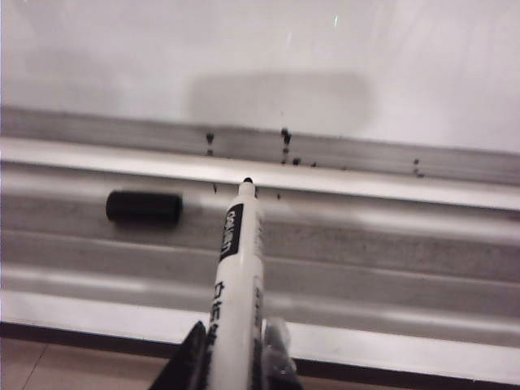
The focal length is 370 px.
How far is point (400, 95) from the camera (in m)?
0.156
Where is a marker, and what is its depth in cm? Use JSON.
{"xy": [236, 260], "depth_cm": 11.5}
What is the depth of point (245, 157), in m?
0.181
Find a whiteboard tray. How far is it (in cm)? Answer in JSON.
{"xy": [390, 244], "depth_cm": 17.4}
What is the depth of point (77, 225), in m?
0.173
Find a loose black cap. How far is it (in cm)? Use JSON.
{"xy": [144, 206], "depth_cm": 17.6}
